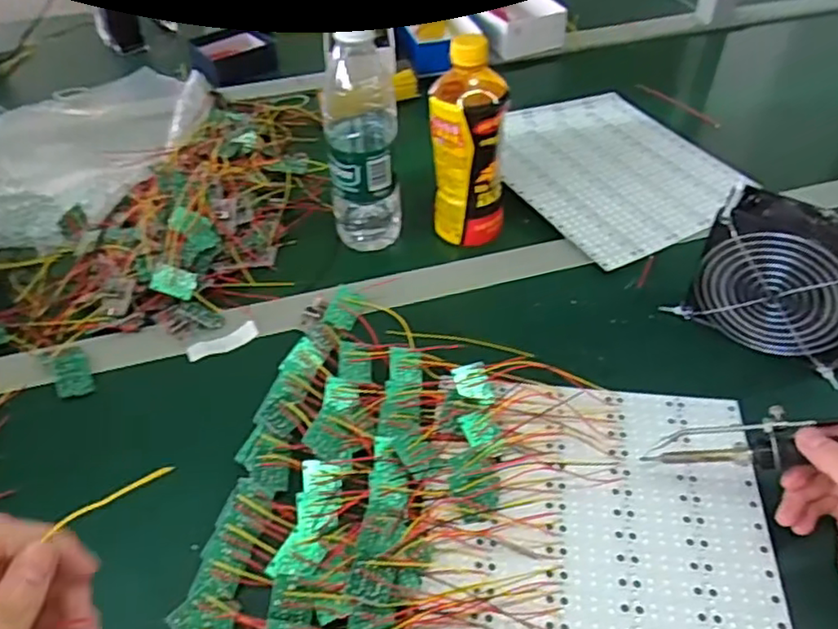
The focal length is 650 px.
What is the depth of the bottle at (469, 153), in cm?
59.7
